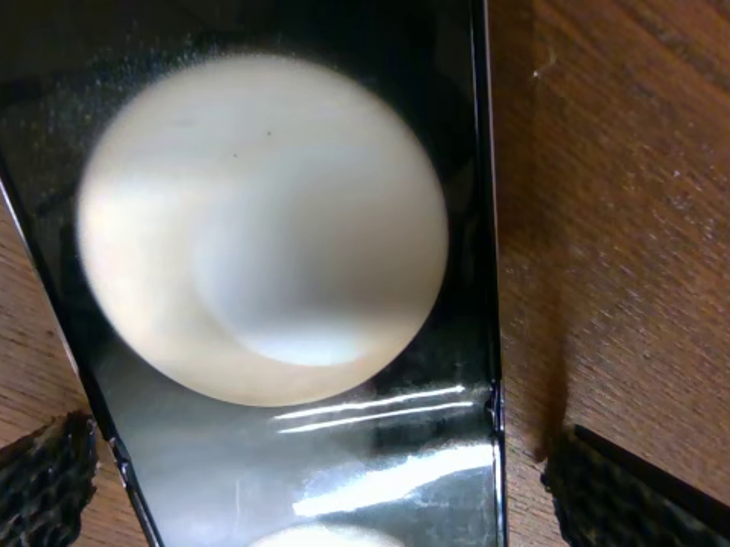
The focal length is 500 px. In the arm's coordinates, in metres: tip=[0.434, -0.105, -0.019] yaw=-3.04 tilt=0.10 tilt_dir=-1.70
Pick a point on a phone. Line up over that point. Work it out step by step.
Phone: at (385, 468)
Where the gripper would land: (325, 449)
Error right in the image ~ 0.012 m
Error up in the image ~ -0.001 m
Image right, in the arm's axes = (cos(yaw), sin(yaw)) = (cos(-3.04), sin(-3.04)) = (-0.995, -0.101)
Image up, in the arm's axes = (-sin(yaw), cos(yaw)) = (0.101, -0.995)
Move = error right * image right + error up * image up = 0.012 * (-0.995, -0.101) + (-0.001) * (0.101, -0.995) = (-0.012, 0.000) m
Goal = tip + move = (0.434, -0.105) + (-0.012, 0.000) = (0.422, -0.105) m
Distance to move = sqrt((-0.012)**2 + 0.000**2) = 0.012 m
Lined up before the move (within 0.02 m)? 0.012 < 0.02, so yes
